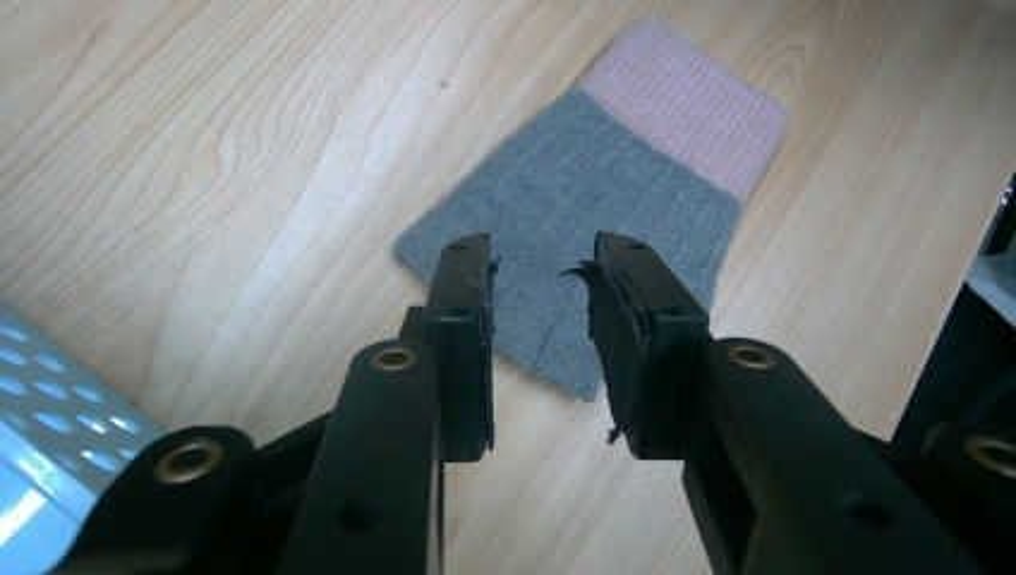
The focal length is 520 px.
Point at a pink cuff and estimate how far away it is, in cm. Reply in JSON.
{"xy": [667, 92], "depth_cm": 22.8}
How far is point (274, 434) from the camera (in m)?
0.18
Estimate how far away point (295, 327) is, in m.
0.19
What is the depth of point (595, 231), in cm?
20.5
